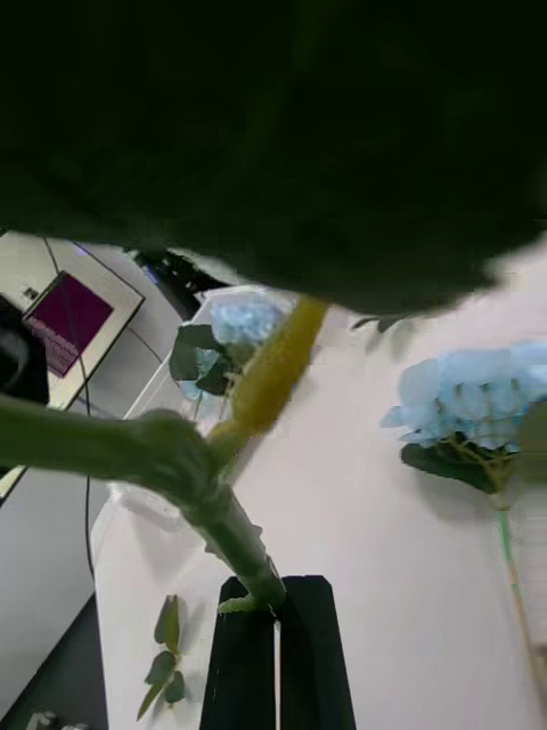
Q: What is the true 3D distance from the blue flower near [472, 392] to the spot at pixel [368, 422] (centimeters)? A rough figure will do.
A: 18 cm
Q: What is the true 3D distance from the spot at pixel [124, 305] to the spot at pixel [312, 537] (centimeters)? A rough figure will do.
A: 186 cm
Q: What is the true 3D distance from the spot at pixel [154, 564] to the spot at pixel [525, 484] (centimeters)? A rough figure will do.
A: 54 cm
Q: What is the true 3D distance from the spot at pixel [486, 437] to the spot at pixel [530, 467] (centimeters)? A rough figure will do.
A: 3 cm
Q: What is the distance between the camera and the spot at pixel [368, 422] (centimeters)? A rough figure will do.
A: 49 cm
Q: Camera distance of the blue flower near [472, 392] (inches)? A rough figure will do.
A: 13 in
